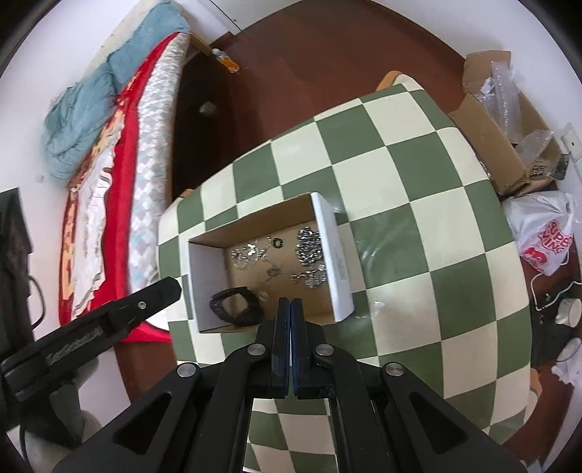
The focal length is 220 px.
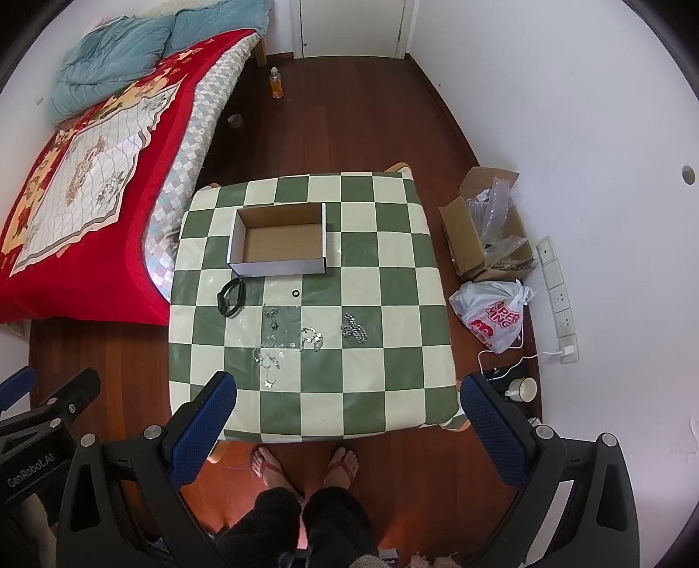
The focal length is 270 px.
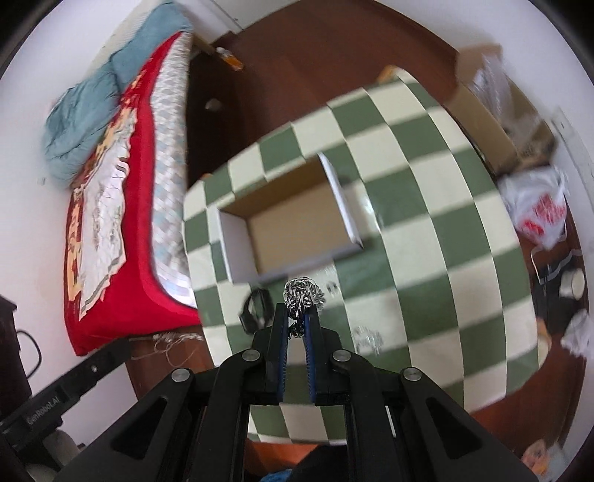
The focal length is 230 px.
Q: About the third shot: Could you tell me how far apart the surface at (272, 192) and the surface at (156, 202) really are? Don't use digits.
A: Thirty-eight centimetres
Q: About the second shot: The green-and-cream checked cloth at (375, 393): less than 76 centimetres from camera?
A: Yep
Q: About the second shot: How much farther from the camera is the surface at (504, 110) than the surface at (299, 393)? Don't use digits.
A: Thirty-five centimetres
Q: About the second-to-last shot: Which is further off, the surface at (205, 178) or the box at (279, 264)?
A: The surface at (205, 178)
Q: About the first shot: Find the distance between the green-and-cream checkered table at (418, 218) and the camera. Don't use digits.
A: Twenty-two centimetres
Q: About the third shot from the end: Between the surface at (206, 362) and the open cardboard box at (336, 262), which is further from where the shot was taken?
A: The surface at (206, 362)
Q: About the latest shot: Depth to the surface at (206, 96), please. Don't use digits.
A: One hundred twenty-three centimetres
